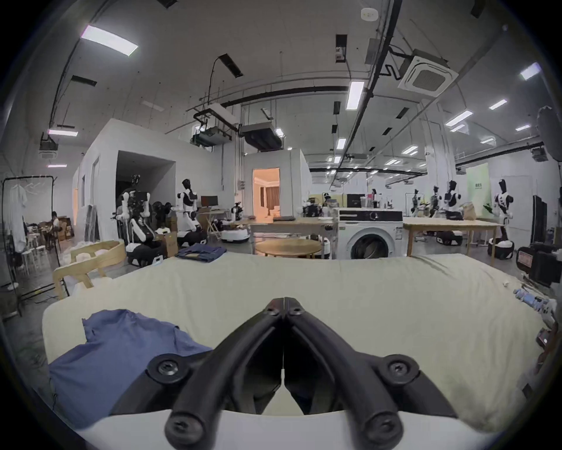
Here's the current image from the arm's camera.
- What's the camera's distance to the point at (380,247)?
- roughly 1.30 meters
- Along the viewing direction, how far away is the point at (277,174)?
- roughly 6.63 meters
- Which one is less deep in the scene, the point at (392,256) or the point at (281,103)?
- the point at (392,256)
